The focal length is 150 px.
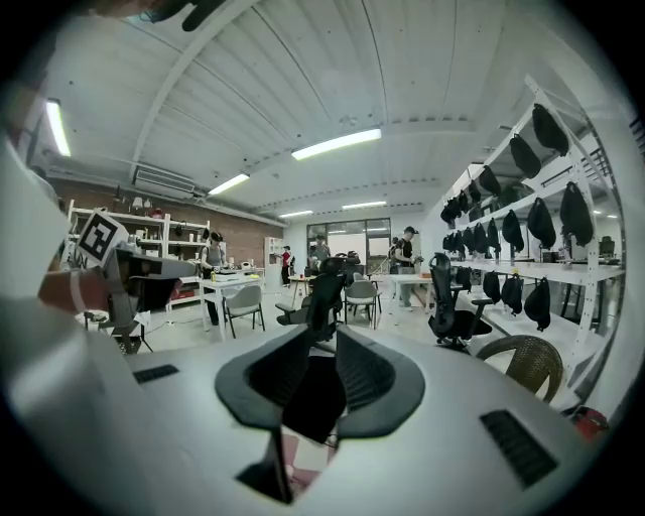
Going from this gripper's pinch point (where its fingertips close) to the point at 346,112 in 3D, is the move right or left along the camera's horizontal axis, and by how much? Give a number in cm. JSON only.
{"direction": "right", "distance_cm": 32.2}

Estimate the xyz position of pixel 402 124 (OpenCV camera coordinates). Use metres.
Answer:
(1.090, -1.703, 1.526)

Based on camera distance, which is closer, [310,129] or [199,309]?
[310,129]

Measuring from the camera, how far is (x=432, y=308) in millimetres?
2567

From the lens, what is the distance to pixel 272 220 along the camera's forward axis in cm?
533.0

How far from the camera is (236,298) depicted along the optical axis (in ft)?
5.242

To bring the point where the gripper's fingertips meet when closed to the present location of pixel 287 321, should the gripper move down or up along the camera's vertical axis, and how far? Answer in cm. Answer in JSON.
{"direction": "down", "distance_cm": 63.7}

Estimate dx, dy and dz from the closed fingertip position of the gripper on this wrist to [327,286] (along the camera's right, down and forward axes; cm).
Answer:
(6.1, 26.1, 123.0)

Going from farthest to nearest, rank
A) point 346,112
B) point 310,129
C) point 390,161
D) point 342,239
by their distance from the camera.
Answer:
point 342,239 → point 390,161 → point 310,129 → point 346,112

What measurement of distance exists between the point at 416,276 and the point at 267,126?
3261mm

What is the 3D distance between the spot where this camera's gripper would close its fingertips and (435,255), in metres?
1.659

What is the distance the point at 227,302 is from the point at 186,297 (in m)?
2.302

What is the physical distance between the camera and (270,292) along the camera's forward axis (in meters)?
4.511

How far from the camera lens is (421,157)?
87.64 inches

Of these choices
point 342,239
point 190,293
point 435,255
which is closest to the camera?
point 435,255

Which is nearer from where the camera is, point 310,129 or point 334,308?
point 334,308

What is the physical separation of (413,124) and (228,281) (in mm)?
3314

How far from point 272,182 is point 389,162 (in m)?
2.608

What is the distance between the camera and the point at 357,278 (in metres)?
2.855

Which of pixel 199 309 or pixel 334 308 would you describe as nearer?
pixel 334 308

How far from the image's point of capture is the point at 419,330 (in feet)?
6.255

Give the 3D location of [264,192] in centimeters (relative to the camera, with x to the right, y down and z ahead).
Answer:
(-156.3, -162.9, 391.2)

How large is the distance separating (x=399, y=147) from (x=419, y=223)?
3.107 metres

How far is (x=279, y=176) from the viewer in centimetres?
311.1

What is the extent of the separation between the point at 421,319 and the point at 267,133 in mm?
3868

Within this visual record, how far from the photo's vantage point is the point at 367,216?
15.834 feet

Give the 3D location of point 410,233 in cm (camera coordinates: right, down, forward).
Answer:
(176.2, -36.3, 272.0)
